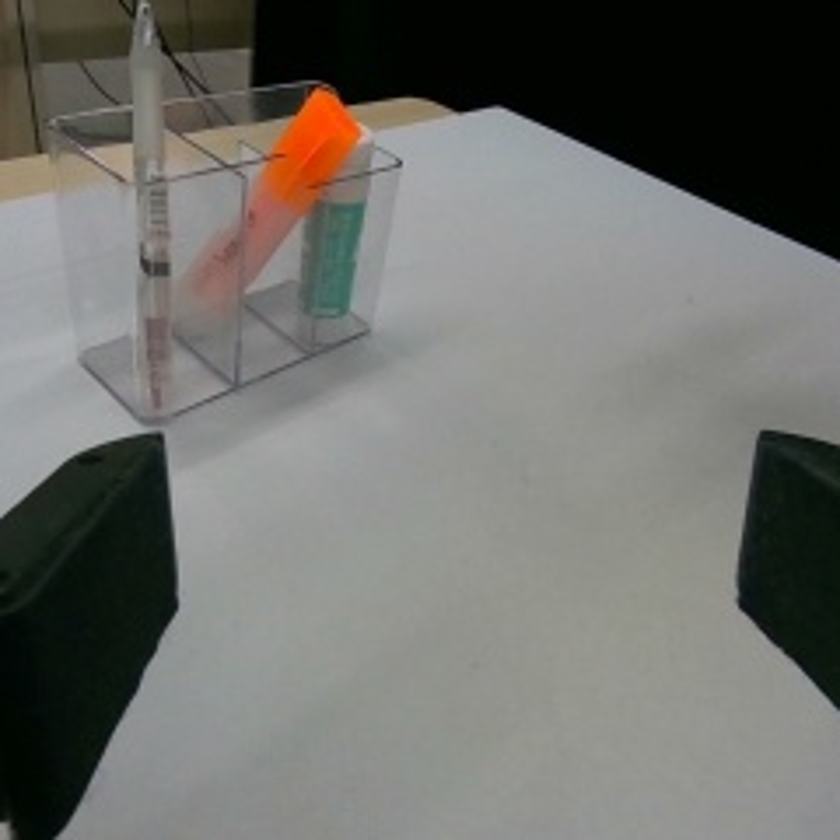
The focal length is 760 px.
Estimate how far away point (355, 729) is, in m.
0.221
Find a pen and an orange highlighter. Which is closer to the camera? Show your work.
Pen: pixel (155, 229), depth ≈ 24.6 cm
Orange highlighter: pixel (323, 131), depth ≈ 28.1 cm
Compare the depths: 24.6 < 28.1
Answer: pen
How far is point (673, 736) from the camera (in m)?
0.235
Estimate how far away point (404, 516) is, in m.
0.289
